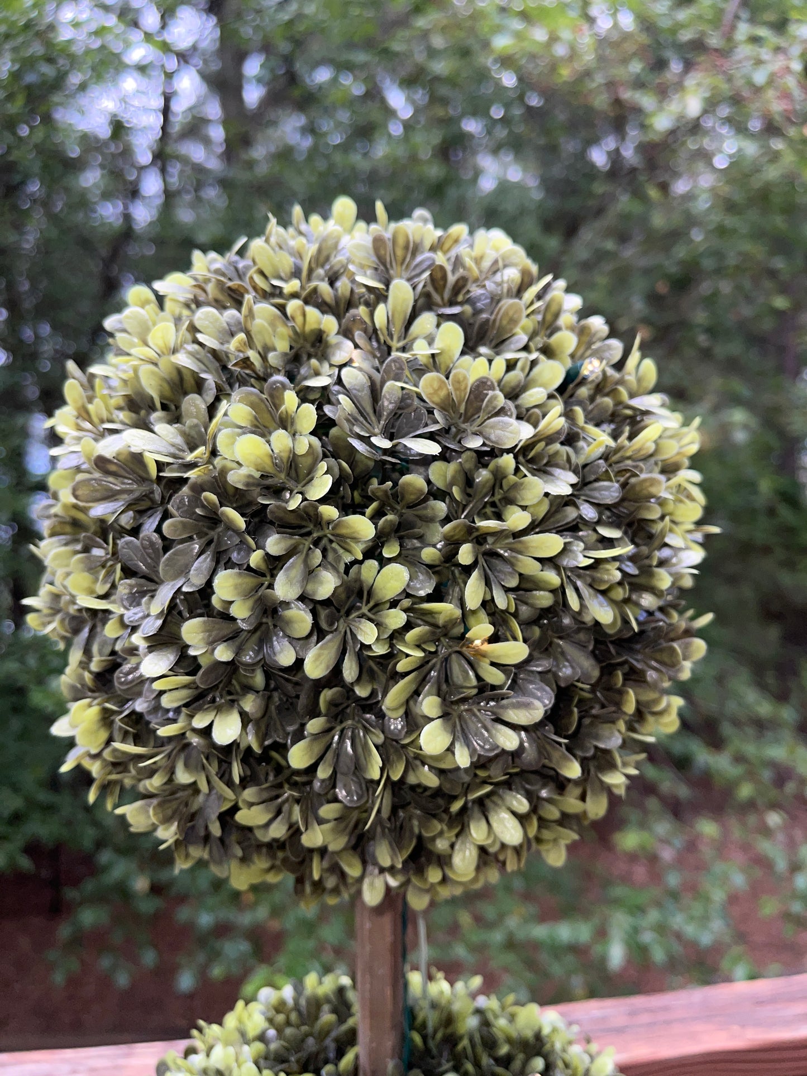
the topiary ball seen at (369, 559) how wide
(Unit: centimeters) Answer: I'd estimate 27.0 centimeters.
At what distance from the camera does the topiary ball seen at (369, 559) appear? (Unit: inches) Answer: Close to 14.6 inches.
